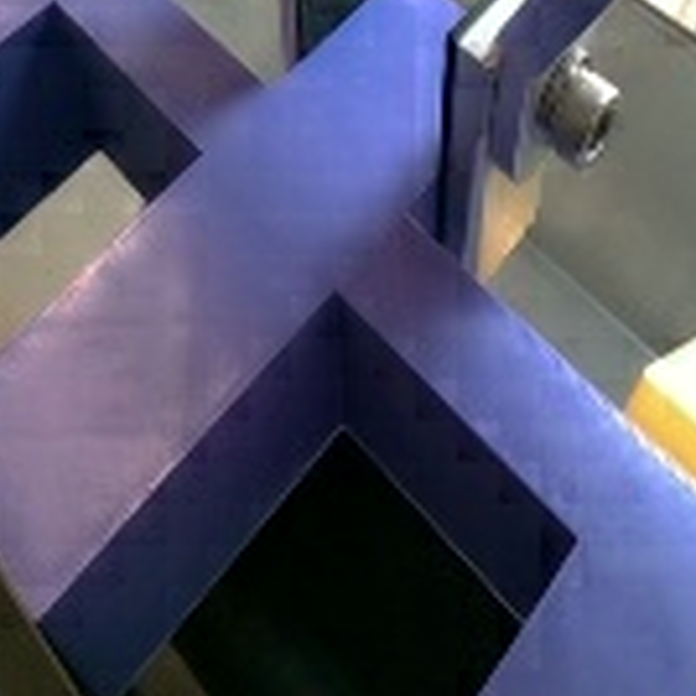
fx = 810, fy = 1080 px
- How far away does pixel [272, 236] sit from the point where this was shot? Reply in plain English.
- Depth: 179 mm.
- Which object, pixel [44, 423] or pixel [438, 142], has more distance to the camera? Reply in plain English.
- The farther one is pixel [438, 142].
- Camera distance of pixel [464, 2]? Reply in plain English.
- Pixel [464, 2] sits about 603 mm away.
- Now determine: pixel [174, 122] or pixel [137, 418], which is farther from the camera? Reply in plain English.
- Pixel [174, 122] is the farther one.
